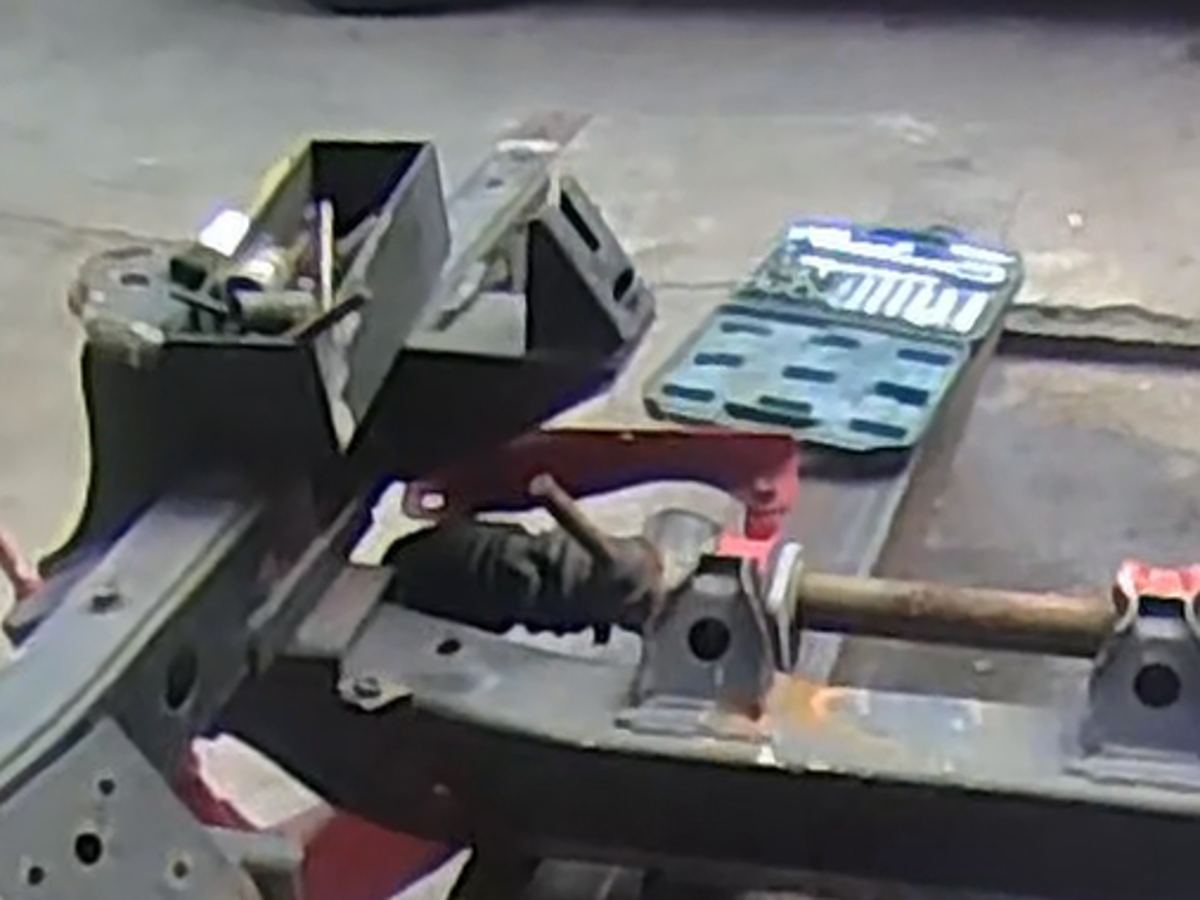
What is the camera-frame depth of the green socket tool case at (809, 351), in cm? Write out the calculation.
Edges: (645, 405), (1020, 259)
True span across the line of sight ≈ 34.3 cm
Span in the image = √((1020 - 645)² + (405 - 259)²) = 402 px
Focal length ≈ 1810 px
Depth = focal length · true span / span in the image = 1810 · 34.3 / 402 = 154.4 cm
